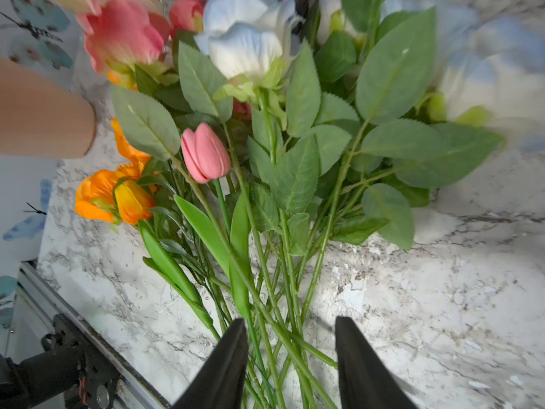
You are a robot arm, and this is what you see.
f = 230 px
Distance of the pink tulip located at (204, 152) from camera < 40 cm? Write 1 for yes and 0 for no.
1
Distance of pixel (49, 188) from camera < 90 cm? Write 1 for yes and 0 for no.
1
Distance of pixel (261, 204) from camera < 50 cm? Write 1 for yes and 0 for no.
1
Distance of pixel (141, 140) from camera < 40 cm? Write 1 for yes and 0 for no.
1
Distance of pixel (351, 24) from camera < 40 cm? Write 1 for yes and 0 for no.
1
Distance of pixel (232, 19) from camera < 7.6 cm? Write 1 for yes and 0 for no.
0
